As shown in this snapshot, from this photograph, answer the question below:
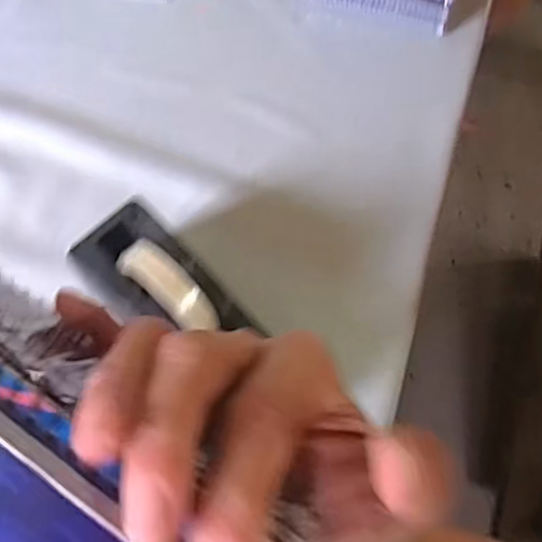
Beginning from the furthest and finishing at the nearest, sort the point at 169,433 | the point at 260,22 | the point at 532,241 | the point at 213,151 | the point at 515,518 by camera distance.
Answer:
the point at 532,241, the point at 515,518, the point at 260,22, the point at 213,151, the point at 169,433

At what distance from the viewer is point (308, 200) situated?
605mm

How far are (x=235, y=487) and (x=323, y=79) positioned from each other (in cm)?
59.0

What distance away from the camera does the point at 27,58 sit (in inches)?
26.04

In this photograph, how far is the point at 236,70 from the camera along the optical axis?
66.8 centimetres

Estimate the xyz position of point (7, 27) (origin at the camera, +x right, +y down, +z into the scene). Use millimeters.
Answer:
(-324, -298, 682)

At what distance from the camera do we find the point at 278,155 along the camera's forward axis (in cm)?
62.6

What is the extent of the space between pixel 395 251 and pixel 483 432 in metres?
0.824

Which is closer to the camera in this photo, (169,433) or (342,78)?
(169,433)

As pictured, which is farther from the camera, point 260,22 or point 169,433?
point 260,22

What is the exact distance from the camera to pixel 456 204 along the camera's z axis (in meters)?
1.502

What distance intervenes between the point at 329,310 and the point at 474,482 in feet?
2.826

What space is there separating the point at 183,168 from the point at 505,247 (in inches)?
42.97

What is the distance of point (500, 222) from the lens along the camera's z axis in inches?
59.50

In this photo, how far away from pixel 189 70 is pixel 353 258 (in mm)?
293

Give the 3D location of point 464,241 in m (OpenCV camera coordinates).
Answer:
(0.466, -0.080, 1.482)

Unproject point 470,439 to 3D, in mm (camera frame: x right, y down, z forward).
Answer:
(398, 326, 1300)

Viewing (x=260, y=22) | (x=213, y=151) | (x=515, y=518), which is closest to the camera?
(x=213, y=151)

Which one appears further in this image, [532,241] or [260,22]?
[532,241]

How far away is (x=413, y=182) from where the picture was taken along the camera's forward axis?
1.990 ft

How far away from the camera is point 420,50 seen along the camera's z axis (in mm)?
688

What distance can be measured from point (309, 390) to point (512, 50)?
170.7 centimetres

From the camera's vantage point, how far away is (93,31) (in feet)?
2.221
